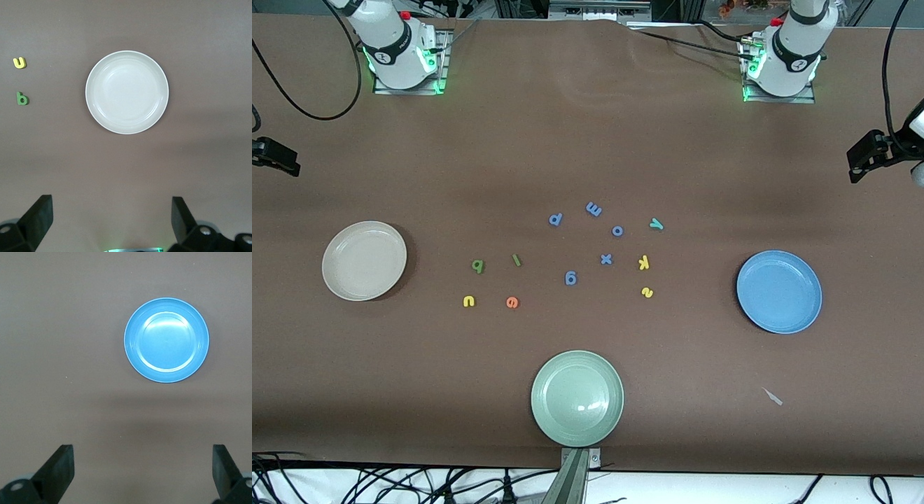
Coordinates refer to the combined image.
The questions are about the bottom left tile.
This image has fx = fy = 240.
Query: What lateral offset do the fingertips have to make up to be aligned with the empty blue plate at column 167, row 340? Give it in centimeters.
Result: Looks like 3.0 centimeters right.
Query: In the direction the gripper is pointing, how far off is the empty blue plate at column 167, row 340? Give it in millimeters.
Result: About 406 millimeters, forward only.
